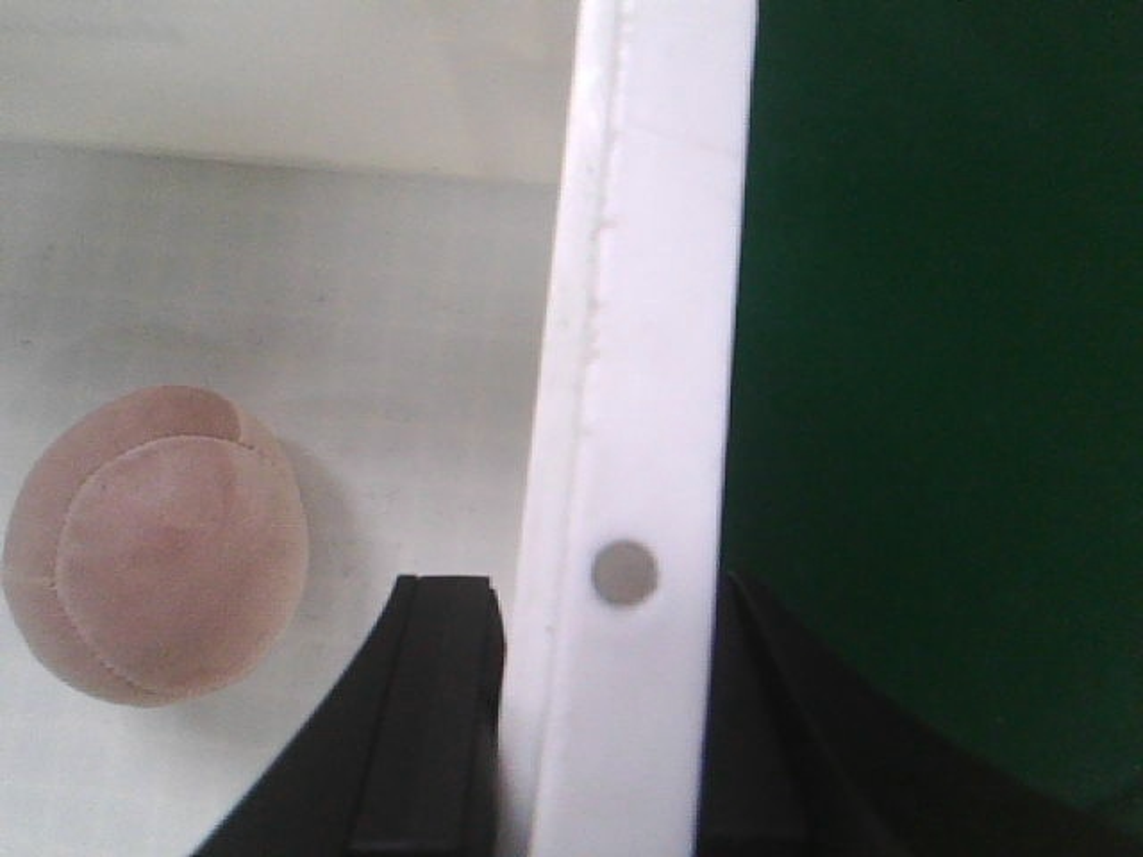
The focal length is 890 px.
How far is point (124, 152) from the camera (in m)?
0.311
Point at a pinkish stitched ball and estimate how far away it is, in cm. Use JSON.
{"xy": [156, 545], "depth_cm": 22.5}
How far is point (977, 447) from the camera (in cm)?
35.4
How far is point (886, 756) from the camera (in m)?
0.074
